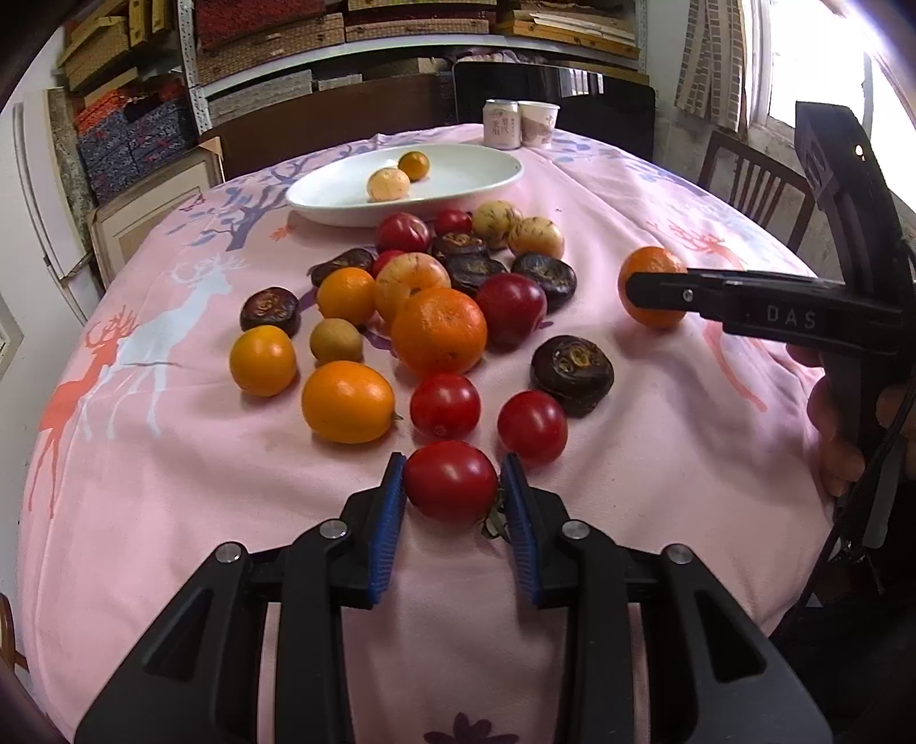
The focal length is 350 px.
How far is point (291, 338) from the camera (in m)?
0.206
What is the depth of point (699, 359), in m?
0.169
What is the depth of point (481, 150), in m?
0.382
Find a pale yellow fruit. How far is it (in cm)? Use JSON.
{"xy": [335, 339], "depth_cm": 17.4}
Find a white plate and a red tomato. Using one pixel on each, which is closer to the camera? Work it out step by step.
White plate: at (329, 194), depth: about 34.9 cm
Red tomato: at (450, 479), depth: about 10.3 cm
Compare the depths: 10.3 < 34.9
Closer to the camera: red tomato
